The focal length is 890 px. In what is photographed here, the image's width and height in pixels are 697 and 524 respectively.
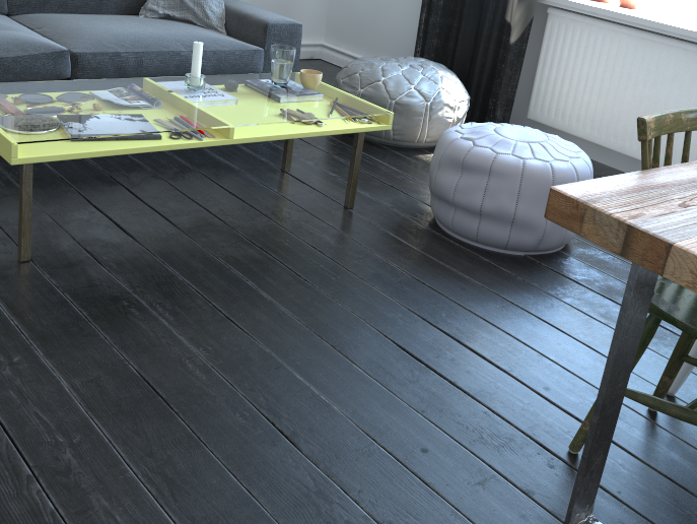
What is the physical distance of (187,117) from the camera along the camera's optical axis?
11057mm

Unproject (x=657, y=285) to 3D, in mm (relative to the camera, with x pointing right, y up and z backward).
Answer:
(693, -52, -2008)

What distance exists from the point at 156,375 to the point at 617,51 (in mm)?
2968

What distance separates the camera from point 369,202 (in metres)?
3.52

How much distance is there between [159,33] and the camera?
13.2 ft

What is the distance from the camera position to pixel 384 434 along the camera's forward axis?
2.13m

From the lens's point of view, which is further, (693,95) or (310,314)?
(693,95)

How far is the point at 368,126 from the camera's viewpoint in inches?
127

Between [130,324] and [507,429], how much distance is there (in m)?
1.01

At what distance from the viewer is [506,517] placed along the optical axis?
1921 mm

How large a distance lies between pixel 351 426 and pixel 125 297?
2.65 ft

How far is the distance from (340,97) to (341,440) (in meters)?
9.62

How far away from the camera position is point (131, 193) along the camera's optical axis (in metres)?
3.28

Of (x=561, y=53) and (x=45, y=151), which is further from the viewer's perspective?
(x=561, y=53)

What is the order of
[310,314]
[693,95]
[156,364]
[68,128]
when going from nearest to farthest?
[156,364] < [310,314] < [693,95] < [68,128]

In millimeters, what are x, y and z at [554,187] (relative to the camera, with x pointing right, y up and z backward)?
(383, 139, -1652)

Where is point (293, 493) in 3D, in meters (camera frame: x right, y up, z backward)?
(-0.11, -0.47, -1.89)

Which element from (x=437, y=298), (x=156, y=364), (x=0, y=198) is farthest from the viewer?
(x=0, y=198)

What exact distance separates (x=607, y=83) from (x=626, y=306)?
2.88 m

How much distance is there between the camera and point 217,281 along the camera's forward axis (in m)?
2.72

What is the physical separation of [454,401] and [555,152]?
1.28 meters

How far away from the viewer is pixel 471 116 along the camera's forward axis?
4.79 metres
